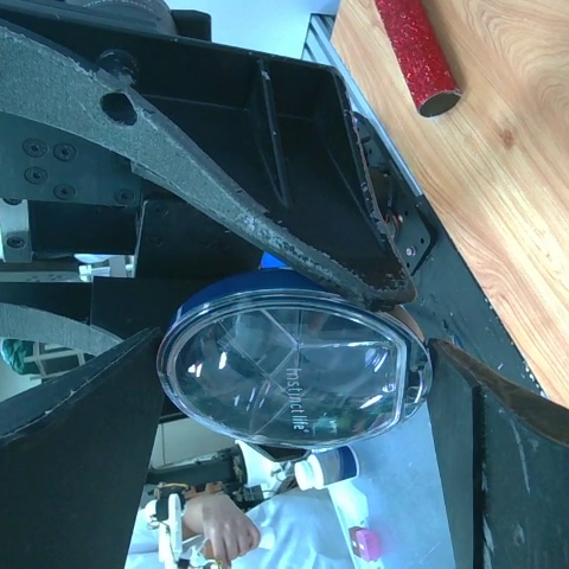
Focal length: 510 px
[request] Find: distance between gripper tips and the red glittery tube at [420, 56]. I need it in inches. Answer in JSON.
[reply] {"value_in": 15.3}
